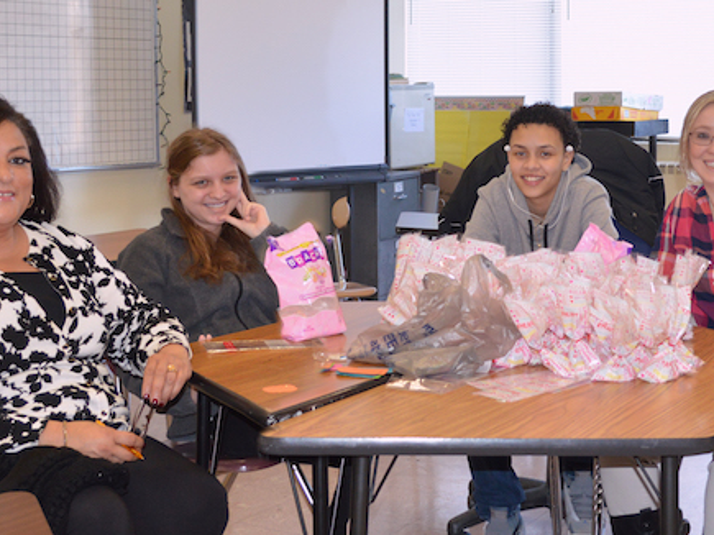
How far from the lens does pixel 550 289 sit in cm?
179

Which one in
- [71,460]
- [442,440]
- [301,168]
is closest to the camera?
[442,440]

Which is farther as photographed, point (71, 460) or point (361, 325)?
point (361, 325)

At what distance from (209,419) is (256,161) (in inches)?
102

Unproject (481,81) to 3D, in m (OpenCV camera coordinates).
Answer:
(0.83, -1.24, 6.34)

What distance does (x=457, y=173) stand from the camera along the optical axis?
5.57 m

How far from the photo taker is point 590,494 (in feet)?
8.58

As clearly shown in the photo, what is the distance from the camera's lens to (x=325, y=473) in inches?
73.6

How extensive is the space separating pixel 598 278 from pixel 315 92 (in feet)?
10.4

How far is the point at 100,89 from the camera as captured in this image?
4258 mm

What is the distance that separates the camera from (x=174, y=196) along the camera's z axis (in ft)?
8.17

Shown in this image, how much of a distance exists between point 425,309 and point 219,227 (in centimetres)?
85

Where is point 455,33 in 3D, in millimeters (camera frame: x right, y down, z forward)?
(655, -1555, 6360)

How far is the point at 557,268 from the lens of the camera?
1.93m

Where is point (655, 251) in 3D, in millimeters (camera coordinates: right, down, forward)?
(777, -41, 2455)

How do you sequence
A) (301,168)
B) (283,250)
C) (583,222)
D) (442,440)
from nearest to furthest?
(442,440) → (283,250) → (583,222) → (301,168)

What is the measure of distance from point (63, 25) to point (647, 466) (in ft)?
10.00

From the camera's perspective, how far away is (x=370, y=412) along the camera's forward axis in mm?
1581

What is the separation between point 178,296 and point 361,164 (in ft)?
9.27

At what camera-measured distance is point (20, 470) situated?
165cm

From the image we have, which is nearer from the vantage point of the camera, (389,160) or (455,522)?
(455,522)

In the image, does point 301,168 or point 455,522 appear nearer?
point 455,522

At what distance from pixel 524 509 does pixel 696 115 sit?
1240mm
